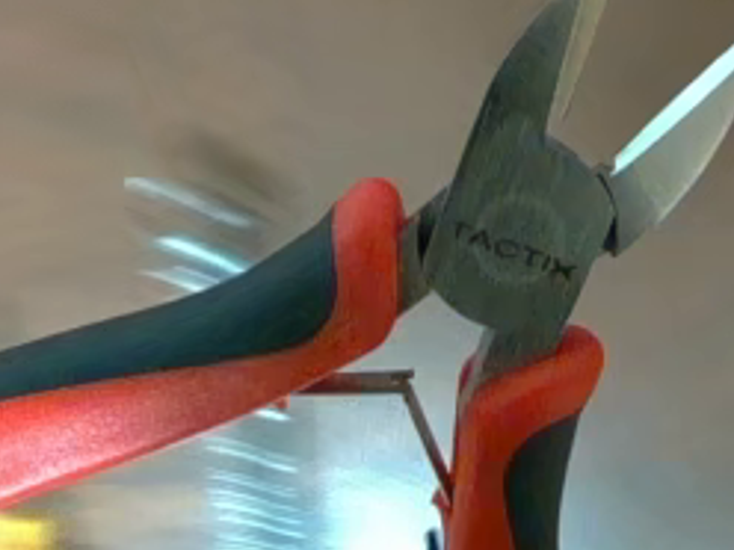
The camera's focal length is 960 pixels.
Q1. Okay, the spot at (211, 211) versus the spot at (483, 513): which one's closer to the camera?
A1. the spot at (483, 513)

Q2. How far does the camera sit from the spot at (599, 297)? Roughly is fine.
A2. roughly 0.22 metres

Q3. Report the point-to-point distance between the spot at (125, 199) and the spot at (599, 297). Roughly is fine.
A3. roughly 0.12 metres

